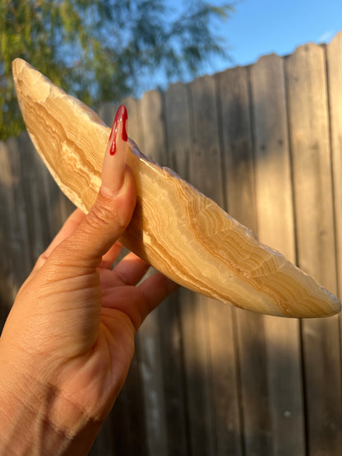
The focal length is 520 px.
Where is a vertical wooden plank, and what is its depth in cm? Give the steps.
Position in the image: (208, 310)
Edge pixels: (205, 76), (214, 451)
Span in pixels = √((214 - 205)² + (451 - 76)²) = 375 px
Actual span ≈ 135.0 cm
Depth = focal length · actual span / span in pixels = 520 · 135.0 / 375 = 187.2 cm
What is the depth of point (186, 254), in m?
0.839
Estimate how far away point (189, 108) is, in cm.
185.1
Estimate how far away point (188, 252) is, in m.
0.836
